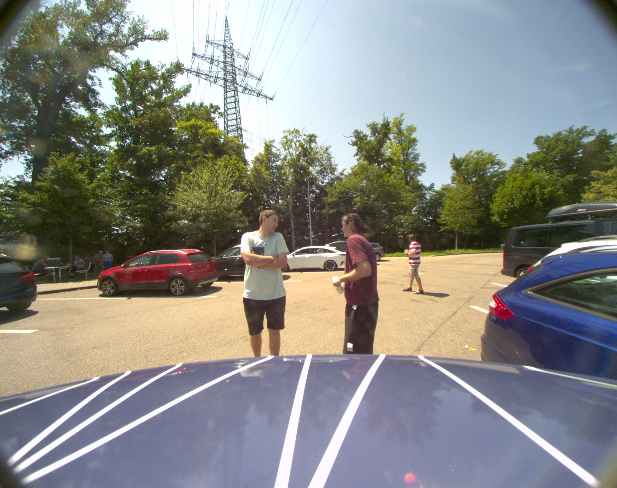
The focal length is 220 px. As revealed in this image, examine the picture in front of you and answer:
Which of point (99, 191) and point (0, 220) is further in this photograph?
point (0, 220)

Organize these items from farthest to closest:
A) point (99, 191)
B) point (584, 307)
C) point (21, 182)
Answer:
point (21, 182), point (99, 191), point (584, 307)

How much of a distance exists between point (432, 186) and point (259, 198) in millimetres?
31004

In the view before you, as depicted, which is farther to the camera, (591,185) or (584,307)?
(591,185)

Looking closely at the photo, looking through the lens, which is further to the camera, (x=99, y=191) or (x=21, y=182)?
(x=21, y=182)

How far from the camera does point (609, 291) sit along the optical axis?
1.24 meters

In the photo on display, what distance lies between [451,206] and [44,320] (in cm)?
3250

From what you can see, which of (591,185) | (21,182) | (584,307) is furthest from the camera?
(21,182)

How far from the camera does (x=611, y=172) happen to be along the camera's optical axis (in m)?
13.7

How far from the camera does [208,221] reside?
1611 centimetres

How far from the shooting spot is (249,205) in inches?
952

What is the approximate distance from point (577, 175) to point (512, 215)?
36.8 metres

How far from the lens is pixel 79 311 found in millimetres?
6129

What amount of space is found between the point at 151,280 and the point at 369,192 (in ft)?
89.0

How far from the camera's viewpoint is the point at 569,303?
54.8 inches

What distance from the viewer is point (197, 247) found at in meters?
21.4

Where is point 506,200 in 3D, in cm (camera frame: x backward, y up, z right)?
(-2481, 529, 2251)

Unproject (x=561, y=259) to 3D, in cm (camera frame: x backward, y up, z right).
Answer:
(-360, -21, 418)

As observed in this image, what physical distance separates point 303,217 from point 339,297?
27000mm

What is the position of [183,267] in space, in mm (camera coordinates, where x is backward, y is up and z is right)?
(-6891, -658, -4028)

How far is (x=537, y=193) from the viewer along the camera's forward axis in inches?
912

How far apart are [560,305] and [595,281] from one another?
9.1 inches

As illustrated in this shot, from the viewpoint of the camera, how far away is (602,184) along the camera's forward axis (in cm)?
1455
